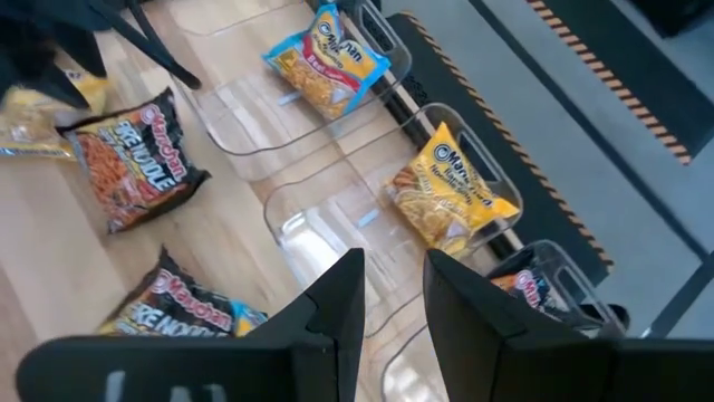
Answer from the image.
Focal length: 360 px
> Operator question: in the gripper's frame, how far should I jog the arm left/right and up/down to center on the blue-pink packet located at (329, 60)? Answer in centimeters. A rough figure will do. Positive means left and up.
[+6, +7]
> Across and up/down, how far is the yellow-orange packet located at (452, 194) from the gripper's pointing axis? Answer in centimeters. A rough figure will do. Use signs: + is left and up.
[-10, -8]
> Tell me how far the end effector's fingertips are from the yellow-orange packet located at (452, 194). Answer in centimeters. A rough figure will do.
34
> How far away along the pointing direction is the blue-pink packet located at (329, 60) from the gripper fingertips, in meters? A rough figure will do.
0.41
